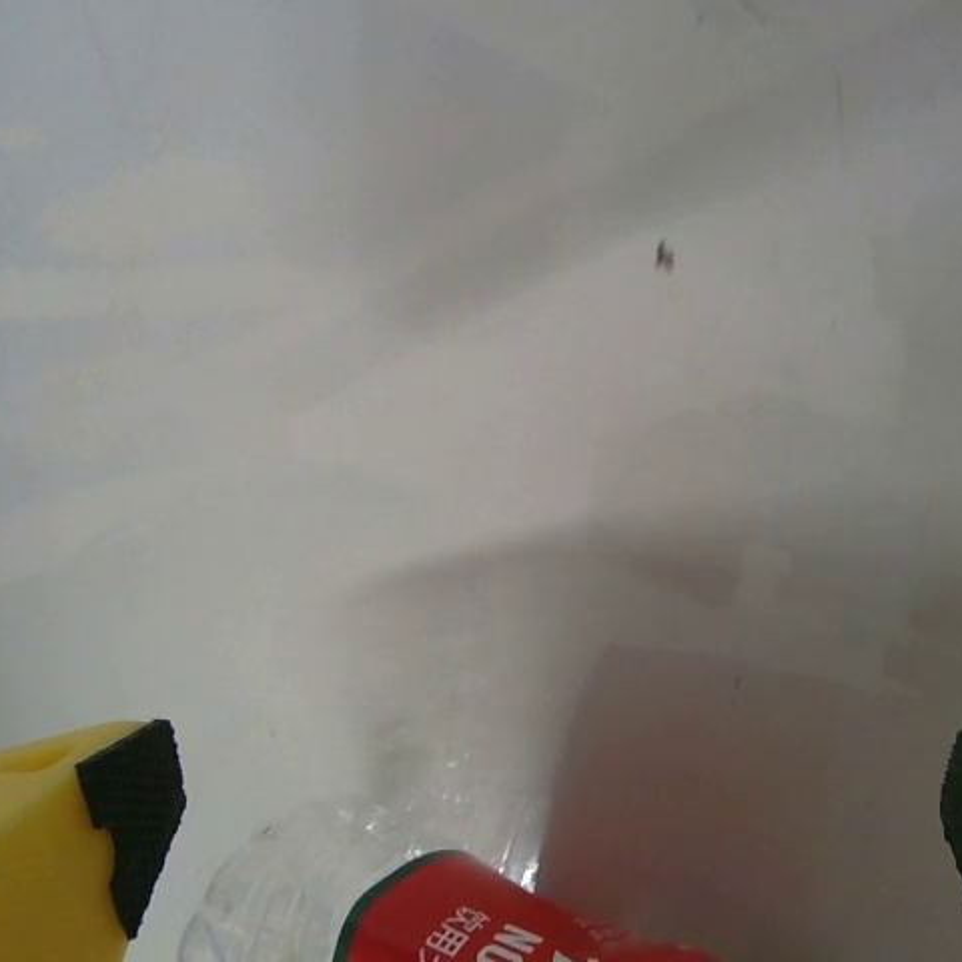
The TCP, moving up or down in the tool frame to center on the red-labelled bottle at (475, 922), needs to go 2.7 cm down.
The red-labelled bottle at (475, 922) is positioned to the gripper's left.
